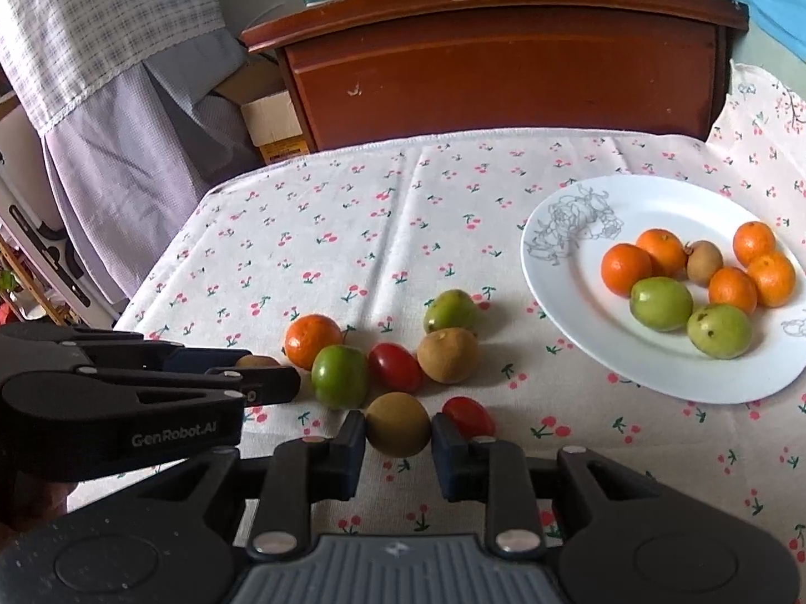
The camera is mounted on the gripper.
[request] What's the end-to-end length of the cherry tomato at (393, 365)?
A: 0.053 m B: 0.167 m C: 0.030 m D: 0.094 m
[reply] C
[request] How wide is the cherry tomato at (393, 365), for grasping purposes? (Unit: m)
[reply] 0.020 m
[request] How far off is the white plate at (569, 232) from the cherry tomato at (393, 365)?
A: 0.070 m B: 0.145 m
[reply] B
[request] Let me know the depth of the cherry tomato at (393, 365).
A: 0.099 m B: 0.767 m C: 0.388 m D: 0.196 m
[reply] D
